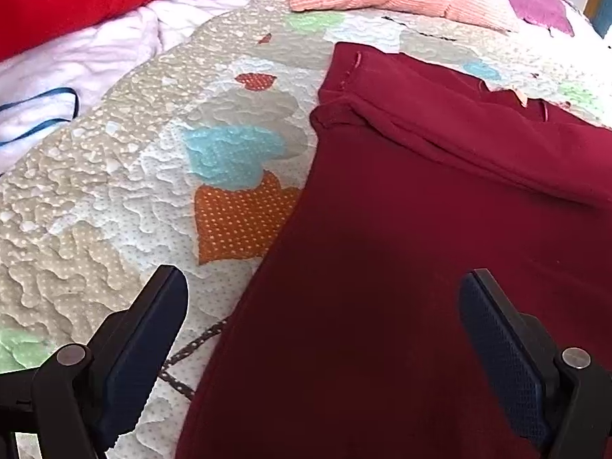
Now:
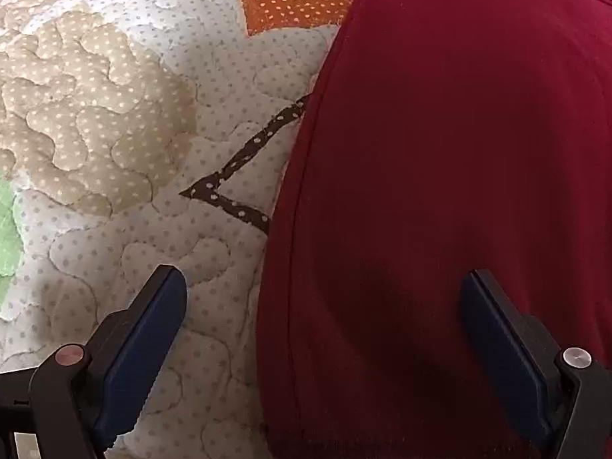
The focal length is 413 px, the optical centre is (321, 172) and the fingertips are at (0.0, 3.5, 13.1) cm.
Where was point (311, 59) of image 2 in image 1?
[238, 286]
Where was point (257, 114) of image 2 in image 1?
[195, 326]
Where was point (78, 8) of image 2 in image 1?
[87, 220]
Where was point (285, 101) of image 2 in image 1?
[214, 320]
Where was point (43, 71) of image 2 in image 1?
[63, 270]
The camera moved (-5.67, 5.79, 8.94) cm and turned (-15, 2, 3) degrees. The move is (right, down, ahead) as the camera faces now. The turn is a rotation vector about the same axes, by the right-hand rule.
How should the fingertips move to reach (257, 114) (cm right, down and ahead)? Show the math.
In image 1: (195, 326)
Lens distortion: too large to triangulate
Depth ≈ 15.6 cm
Right of the camera = (x − centre x) × depth ÷ focal length = (257 − 321) × 15.6 ÷ 413 = -2.4 cm
Down from the camera = (y − centre y) × depth ÷ focal length = (114 − 172) × 15.6 ÷ 413 = -2.2 cm
Offset = (right, down, depth) − fingertips = (-2.4, -2.2, 15.6) − (0.0, 3.5, 13.1) = (-2.4, -5.7, 2.5) cm
If I closed now, would that point be between the fingertips? no
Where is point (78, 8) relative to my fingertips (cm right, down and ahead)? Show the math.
In image 1: (87, 220)
Lens distortion: too large to triangulate
Depth ≈ 17.2 cm
Right of the camera ≈ -12.4 cm
Down from the camera ≈ -8.4 cm
Offset = (right, down, depth) − fingertips = (-12.4, -8.4, 17.2) − (0.0, 3.5, 13.1) = (-12.4, -11.9, 4.1) cm
If I closed now, would that point be between the fingertips? no
